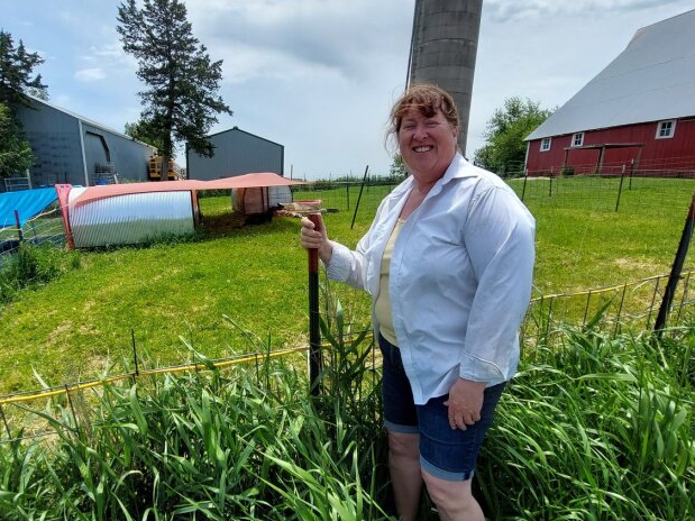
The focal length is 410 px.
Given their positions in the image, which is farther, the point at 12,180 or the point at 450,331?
the point at 12,180

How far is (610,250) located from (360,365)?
737 centimetres

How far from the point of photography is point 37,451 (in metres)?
1.45

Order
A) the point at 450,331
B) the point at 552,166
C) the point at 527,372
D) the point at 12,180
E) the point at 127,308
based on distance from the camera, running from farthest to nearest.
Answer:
the point at 552,166 > the point at 12,180 > the point at 127,308 > the point at 527,372 > the point at 450,331

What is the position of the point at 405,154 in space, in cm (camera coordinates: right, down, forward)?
(19, -36, 145)

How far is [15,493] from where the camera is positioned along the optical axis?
4.10ft

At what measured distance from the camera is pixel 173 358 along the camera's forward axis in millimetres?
3636

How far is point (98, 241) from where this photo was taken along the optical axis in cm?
881

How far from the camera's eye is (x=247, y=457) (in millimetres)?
1462

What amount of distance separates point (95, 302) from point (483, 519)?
5.62 m

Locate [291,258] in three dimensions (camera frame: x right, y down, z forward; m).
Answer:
(-1.12, -0.01, 7.73)

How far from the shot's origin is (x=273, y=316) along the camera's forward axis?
4878 mm

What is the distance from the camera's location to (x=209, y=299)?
554 centimetres

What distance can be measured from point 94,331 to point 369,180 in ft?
66.3

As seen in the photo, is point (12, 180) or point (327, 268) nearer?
point (327, 268)

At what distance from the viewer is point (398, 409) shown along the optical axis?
5.32 ft

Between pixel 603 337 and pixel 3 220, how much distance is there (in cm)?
1124

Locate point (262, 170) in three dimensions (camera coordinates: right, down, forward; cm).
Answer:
(-725, -738, 3352)

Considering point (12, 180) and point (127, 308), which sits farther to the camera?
point (12, 180)

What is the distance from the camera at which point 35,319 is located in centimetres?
465

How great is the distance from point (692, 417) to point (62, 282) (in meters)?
7.51

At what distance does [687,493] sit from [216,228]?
1101cm

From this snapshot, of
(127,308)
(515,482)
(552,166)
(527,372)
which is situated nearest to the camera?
(515,482)
